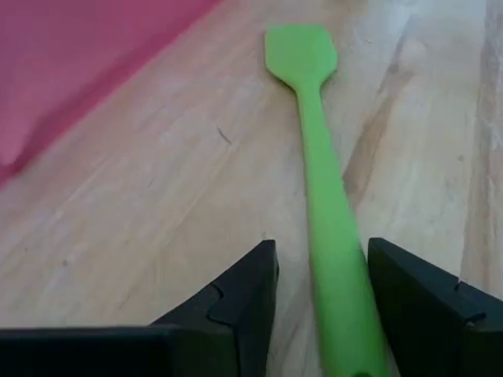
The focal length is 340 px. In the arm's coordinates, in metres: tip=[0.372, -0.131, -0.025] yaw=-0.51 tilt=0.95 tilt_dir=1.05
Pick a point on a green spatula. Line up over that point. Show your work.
Green spatula: pixel (301, 56)
Where the gripper would land: (317, 252)
Error right in the picture ≈ -0.003 m
Error up in the picture ≈ 0.107 m
Picture right, in the arm's axes = (cos(yaw), sin(yaw)) = (cos(-0.51), sin(-0.51)) = (0.873, -0.488)
Picture up, in the arm's axes = (-sin(yaw), cos(yaw)) = (0.488, 0.873)
Move = error right * picture right + error up * picture up = -0.003 * (0.873, -0.488) + 0.107 * (0.488, 0.873) = (0.050, 0.095) m
Target = tip + move = (0.372, -0.131) + (0.050, 0.095) = (0.422, -0.036) m
Distance to move = sqrt(0.050^2 + 0.095^2) = 0.107 m
Already lined up (within 0.02 m)? 0.107 >= 0.02, so no
